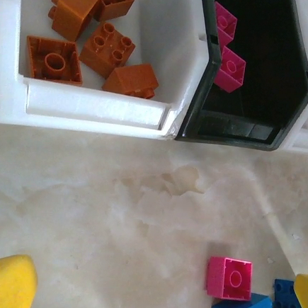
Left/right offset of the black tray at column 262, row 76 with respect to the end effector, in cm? Right 9.1 centimetres.
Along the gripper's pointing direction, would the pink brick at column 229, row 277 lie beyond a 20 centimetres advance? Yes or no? No.
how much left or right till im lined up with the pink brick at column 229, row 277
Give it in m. Right 0.045 metres.
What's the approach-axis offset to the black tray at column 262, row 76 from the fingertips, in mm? 235 millimetres.
